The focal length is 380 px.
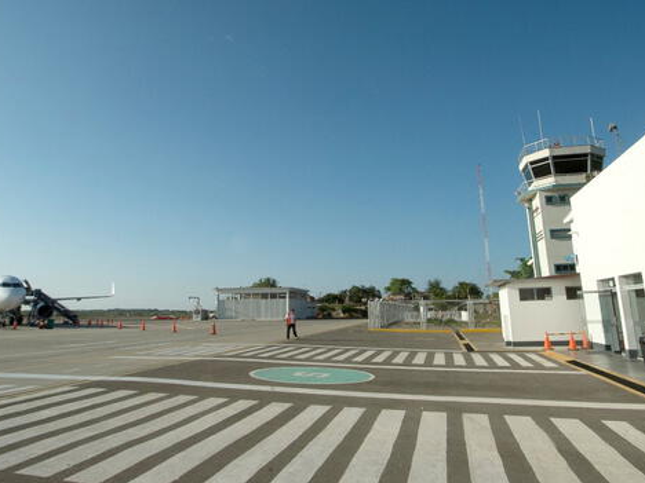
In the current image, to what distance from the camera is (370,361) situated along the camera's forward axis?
13.8 metres

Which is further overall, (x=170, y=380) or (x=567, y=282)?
(x=567, y=282)

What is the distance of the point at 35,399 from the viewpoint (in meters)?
8.60

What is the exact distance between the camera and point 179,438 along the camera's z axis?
5.88m

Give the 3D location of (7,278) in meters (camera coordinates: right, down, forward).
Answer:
(-31.54, 3.81, 41.17)

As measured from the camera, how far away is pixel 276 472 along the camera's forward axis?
14.8 ft

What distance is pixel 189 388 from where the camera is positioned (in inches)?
372

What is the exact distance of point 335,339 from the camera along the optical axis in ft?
77.1

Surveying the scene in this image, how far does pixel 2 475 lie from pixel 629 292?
16.5m

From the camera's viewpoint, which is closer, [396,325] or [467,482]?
[467,482]

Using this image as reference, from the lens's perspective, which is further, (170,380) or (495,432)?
(170,380)

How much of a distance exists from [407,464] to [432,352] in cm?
1218

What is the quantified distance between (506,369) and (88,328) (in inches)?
1798

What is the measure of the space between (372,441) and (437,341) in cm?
1688

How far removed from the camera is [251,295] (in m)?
68.6

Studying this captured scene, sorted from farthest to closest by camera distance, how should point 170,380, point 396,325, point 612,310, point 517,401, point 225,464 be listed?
point 396,325
point 612,310
point 170,380
point 517,401
point 225,464

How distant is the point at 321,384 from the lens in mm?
9700

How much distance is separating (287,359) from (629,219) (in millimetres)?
13037

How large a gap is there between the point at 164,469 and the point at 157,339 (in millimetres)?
22677

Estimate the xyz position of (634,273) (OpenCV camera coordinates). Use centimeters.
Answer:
(1039, 106, 1151)

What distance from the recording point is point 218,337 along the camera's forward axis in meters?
25.2

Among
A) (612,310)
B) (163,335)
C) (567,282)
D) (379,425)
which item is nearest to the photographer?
(379,425)

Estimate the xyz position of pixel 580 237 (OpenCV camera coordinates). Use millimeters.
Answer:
(11901, -181, 16165)
